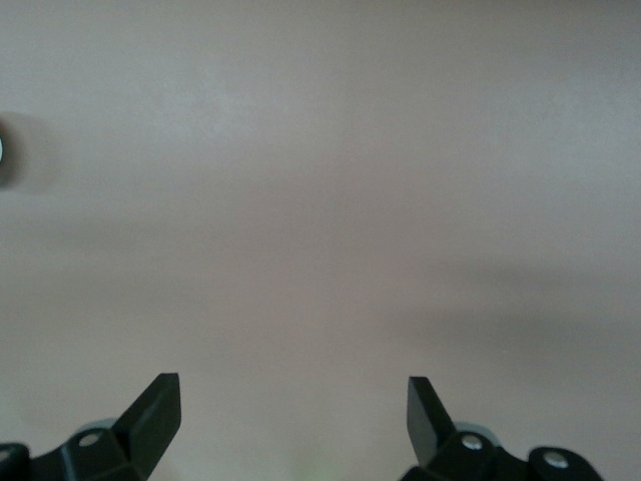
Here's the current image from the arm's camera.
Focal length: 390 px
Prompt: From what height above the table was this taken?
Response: The camera is at 56.1 cm.

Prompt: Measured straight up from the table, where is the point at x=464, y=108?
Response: It's 0.0 cm up.

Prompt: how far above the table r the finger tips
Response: The drop is 41.3 cm.

